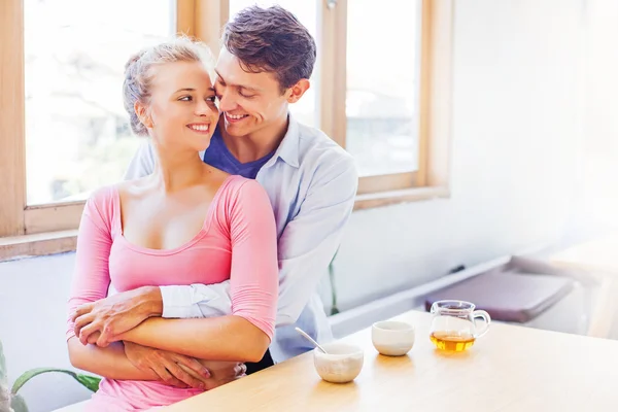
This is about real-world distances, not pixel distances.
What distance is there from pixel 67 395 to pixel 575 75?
3.86 meters

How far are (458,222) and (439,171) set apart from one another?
0.29m

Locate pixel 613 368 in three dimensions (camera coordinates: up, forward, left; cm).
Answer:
(-31, 147, -58)

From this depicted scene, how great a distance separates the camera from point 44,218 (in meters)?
2.11

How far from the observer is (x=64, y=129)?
2.16 metres

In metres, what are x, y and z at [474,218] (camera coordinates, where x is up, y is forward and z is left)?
(-0.07, 3.99, -0.85)

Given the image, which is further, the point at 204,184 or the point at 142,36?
the point at 142,36

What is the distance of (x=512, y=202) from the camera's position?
4.36 meters

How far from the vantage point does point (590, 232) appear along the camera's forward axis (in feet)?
15.7

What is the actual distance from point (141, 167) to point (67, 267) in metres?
0.37

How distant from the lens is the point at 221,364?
1598 mm

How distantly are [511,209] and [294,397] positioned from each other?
10.7ft

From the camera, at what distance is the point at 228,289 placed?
5.28ft

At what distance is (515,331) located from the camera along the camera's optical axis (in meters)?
1.73

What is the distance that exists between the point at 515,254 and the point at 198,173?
2.87 m

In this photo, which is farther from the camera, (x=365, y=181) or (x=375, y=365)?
(x=365, y=181)

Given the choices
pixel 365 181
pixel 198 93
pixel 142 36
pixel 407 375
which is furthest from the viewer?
pixel 365 181

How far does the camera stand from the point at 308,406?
4.19 ft

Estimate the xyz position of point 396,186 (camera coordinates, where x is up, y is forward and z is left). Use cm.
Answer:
(9, 357, -40)

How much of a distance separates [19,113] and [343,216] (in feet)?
2.92

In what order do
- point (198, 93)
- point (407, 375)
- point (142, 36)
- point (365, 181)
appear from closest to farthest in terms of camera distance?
point (407, 375) < point (198, 93) < point (142, 36) < point (365, 181)

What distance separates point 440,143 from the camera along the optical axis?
3764mm
